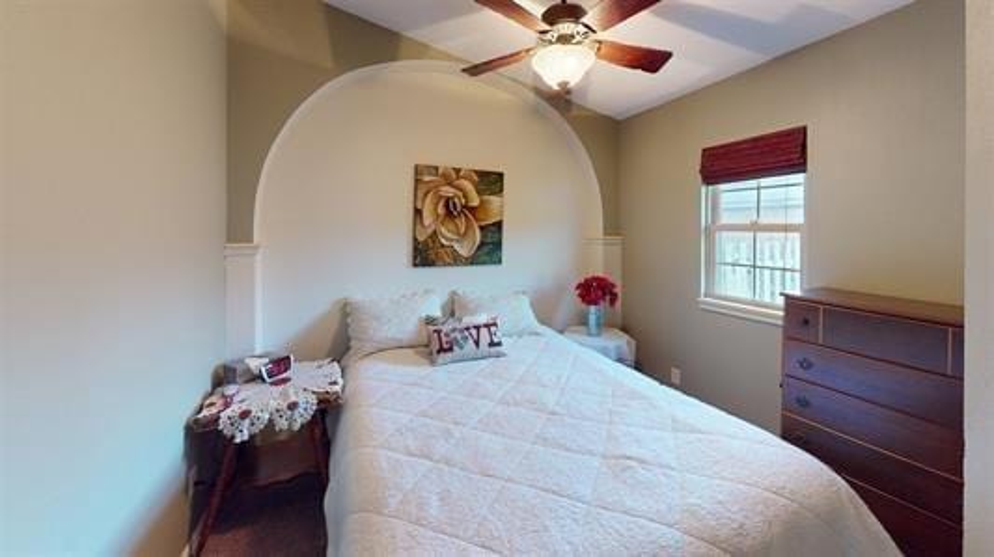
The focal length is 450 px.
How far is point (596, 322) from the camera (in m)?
3.449
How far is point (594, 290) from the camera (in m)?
3.441
